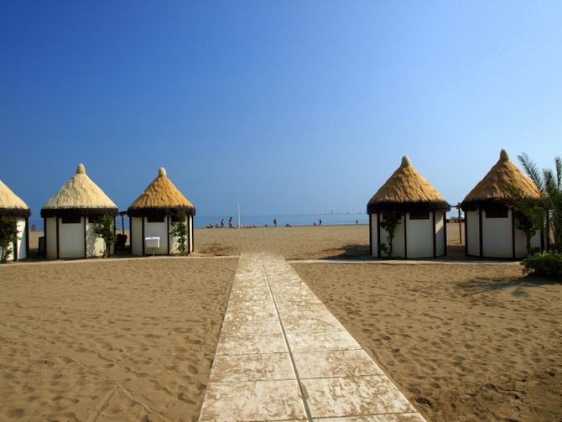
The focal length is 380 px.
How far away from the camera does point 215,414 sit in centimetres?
337

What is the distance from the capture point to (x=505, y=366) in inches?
175

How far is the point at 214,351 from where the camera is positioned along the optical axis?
4.92 metres

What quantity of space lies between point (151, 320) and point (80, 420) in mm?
3065

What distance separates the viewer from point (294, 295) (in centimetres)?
802

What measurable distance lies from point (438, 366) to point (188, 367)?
294 cm

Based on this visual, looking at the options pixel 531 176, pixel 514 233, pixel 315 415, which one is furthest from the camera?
pixel 514 233

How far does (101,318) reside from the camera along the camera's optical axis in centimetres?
657

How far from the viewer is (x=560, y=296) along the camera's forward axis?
7727 mm

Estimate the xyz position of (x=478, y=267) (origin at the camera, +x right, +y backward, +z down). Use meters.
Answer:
(6.24, -12.02, 1.78)

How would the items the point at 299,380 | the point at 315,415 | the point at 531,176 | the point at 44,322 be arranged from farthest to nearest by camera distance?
the point at 531,176
the point at 44,322
the point at 299,380
the point at 315,415

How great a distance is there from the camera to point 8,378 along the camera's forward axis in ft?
13.8

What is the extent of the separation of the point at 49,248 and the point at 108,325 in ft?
38.8

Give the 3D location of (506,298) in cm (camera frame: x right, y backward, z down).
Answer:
(455, -769, 176)

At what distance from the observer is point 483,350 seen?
16.2 feet

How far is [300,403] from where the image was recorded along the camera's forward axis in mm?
3518

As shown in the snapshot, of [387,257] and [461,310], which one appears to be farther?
[387,257]

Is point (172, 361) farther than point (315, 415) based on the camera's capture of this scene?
Yes

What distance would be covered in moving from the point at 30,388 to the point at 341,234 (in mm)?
27188

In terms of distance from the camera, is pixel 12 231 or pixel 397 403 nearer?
pixel 397 403

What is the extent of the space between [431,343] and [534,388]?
1418 millimetres

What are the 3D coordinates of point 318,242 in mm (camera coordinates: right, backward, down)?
(2293, -23359, 1906)

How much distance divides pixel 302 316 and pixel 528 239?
10.5 m
